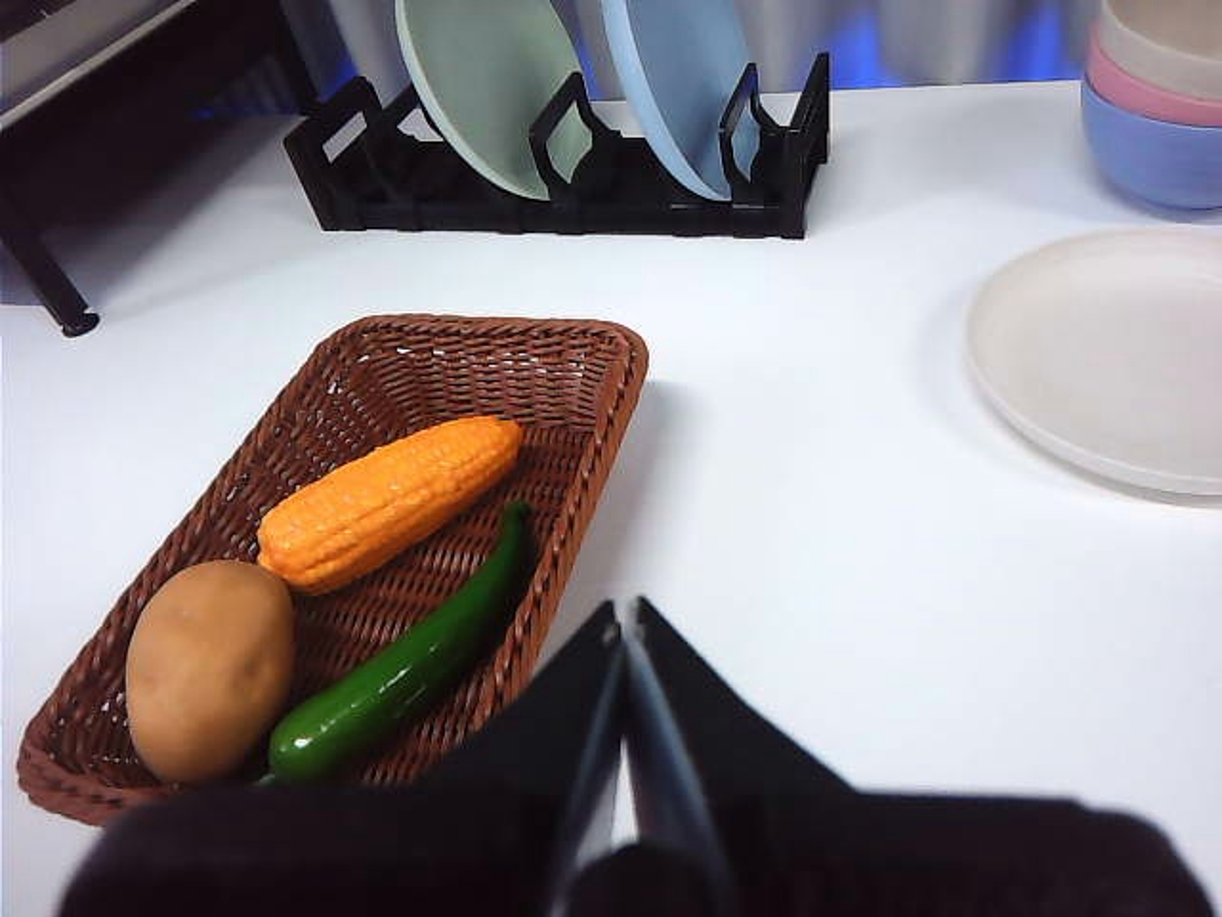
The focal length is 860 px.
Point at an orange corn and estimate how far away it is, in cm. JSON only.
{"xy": [386, 499], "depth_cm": 40.2}
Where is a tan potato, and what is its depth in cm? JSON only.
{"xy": [207, 665], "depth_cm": 32.9}
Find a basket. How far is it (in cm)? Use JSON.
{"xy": [573, 375], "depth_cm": 46.4}
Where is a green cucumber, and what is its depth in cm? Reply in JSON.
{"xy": [405, 669], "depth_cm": 34.5}
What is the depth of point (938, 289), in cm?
53.4
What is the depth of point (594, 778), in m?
0.095
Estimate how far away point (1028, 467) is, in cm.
42.5
